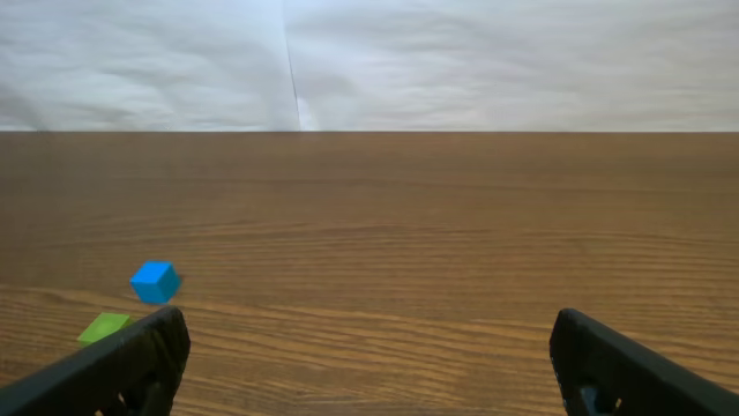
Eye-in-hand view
Q1. Euclidean distance, fingertips → the blue cube at (155, 281)?
A: 30.0 centimeters
B: 47.2 centimeters
A1. A

Q2. From the tips of the fingers, how far is it to the smaller green cube at (109, 322)?
A: 47.1 centimeters
B: 28.0 centimeters
A2. B

